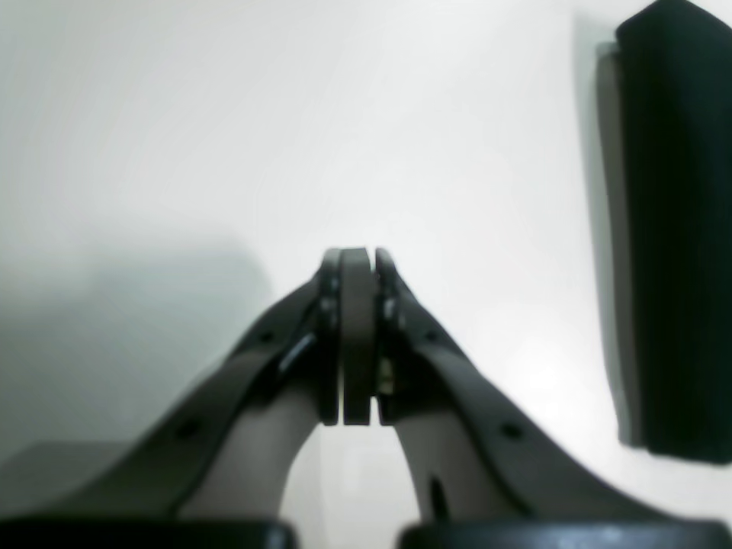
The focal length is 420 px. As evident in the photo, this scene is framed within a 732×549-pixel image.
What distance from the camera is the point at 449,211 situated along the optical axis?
0.573 feet

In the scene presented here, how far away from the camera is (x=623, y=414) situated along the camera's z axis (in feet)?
0.546

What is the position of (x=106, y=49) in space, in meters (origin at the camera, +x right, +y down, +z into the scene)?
(-0.109, -0.094, 0.169)

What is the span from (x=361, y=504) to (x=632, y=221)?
0.164 meters

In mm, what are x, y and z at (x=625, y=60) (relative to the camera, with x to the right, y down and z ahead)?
(121, -100, 197)

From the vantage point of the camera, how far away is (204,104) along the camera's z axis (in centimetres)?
17.1

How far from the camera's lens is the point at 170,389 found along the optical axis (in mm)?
149

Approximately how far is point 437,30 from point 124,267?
0.555ft

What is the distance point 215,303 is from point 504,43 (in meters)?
0.173

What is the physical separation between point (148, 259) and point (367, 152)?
0.098 meters

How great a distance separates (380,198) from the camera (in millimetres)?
172

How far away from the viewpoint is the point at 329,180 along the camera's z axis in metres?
0.172

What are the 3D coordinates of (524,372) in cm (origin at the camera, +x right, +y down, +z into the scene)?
(6.2, 3.9, 16.5)

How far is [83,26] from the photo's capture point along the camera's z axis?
0.555ft

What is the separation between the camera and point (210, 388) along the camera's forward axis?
0.071 metres

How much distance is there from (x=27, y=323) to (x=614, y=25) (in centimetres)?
28.6

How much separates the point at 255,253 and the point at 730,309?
198 mm

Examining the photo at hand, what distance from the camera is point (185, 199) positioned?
0.535ft
